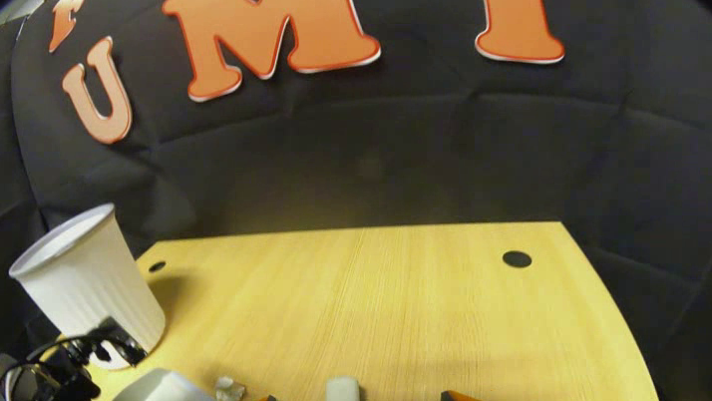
(1) Work out whether the spot at (178, 272) or the spot at (214, 378) is the more distant one.
Solution: the spot at (178, 272)
(2) Can you tell how far the spot at (510, 294) is from the camera? [inches] Round it.
Solution: 15 in
(3) what is distance of the spot at (350, 382) to the camera
[inches] Round it.
Solution: 10 in
(4) What's the depth of the spot at (572, 171) in this frame? [inches] Round it.
Solution: 18 in
(5) How much distance separates the camera from the spot at (128, 93)? [inches] Round it.
Solution: 18 in
(6) What's the z-distance of the spot at (137, 62) from the camera? [inches] Round it.
Solution: 17 in
